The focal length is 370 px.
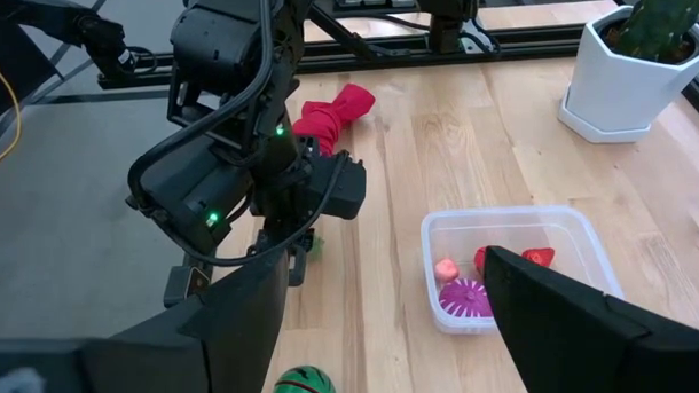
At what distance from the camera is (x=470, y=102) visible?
0.616 metres

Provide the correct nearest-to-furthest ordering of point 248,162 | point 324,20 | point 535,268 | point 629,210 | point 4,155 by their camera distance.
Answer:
point 535,268 < point 248,162 < point 629,210 < point 324,20 < point 4,155

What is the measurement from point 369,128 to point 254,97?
1.245ft

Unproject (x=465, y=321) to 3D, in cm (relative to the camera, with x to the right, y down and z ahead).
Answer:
(10.6, 11.4, 33.5)

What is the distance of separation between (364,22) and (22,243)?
5.260ft

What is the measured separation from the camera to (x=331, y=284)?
440 mm

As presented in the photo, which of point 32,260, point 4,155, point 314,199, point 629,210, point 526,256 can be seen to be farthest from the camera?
point 4,155

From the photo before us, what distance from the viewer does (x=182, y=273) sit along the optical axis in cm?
40.0

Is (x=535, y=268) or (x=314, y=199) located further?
(x=314, y=199)

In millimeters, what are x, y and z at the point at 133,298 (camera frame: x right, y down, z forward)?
(-774, 366, 1312)

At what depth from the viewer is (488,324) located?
0.331m

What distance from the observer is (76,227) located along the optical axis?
149.7 cm

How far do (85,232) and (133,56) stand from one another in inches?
43.85

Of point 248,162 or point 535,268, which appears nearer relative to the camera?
point 535,268

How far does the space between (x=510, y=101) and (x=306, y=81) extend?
353 mm

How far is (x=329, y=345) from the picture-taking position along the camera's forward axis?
15.72 inches

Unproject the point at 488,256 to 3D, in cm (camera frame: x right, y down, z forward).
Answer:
(3.9, 1.7, 10.4)

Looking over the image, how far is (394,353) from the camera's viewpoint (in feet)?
1.284

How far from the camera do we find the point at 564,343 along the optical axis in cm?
7.1

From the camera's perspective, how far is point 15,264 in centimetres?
140.5

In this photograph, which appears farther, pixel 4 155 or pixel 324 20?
pixel 4 155

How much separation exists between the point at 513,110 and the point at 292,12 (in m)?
0.463

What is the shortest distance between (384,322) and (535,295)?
0.352 metres
